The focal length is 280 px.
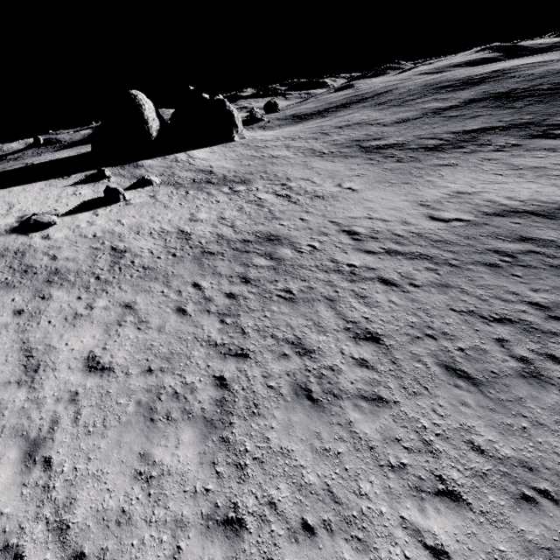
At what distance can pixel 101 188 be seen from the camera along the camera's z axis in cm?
2439

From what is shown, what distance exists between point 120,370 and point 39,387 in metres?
2.21

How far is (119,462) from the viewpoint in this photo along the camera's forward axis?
21.0 ft

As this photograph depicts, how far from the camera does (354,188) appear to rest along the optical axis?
68.7 ft

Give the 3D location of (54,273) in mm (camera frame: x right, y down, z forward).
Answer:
(-10832, -315, 13461)

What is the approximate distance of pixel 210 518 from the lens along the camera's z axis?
17.8ft

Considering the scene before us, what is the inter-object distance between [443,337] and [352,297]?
3.25 metres

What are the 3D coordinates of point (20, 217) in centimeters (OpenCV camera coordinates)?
(-1763, -425, 1903)

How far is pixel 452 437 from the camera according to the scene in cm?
621

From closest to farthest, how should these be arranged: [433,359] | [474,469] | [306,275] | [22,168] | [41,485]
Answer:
1. [474,469]
2. [41,485]
3. [433,359]
4. [306,275]
5. [22,168]

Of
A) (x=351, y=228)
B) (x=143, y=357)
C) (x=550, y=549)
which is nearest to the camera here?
(x=550, y=549)

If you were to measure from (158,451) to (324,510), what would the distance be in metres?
3.87

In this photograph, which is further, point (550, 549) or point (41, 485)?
point (41, 485)

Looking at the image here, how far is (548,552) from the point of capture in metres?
4.62

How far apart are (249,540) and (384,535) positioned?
2427 millimetres

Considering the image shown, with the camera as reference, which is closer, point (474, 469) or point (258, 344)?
point (474, 469)

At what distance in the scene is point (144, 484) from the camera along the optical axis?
599 cm

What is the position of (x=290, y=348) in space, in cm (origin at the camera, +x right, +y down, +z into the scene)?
(34, 215, 878)

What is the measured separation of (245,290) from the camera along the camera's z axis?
1167 cm

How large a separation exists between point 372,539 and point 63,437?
730cm

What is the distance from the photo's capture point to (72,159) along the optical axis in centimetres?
3388

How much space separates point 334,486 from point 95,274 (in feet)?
43.5

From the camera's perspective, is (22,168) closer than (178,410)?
No
